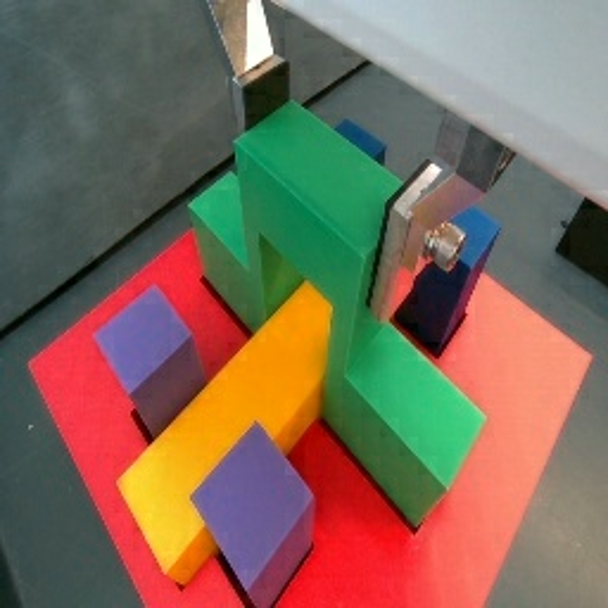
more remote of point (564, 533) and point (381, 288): Point (564, 533).
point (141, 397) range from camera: 5.9 inches.
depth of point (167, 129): 13.4 inches.
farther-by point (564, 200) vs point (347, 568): 7.3 inches.
